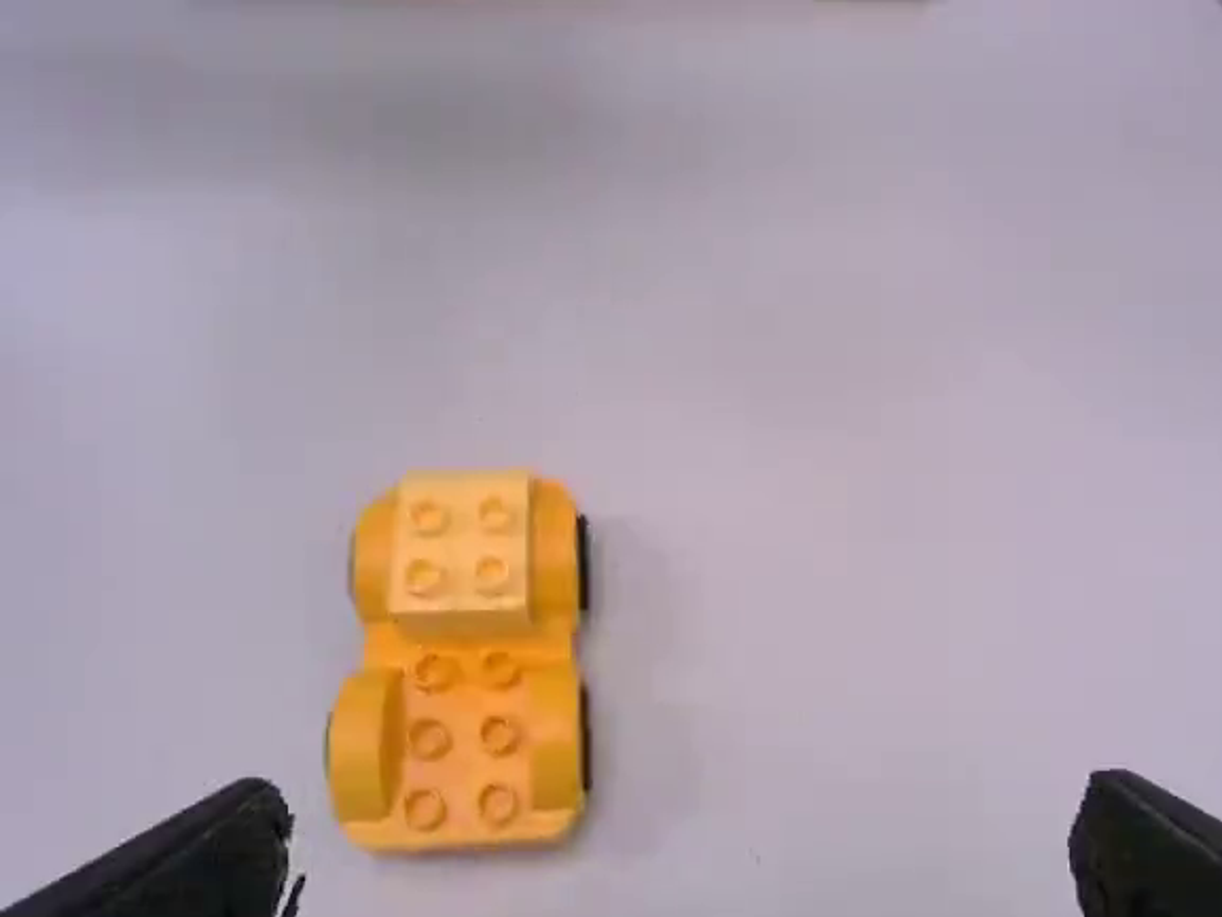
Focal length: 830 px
1. What depth does the camera see the paler block at column 460, row 579 at?
Around 0.19 m.
2. How wide is the car at column 469, row 742 from the gripper's point of view?
That'd be about 0.05 m.
3. Give me a length estimate for the car at column 469, row 742.
around 0.09 m
4. How far does the camera sit from the car at column 469, row 742?
I'd say 0.19 m.
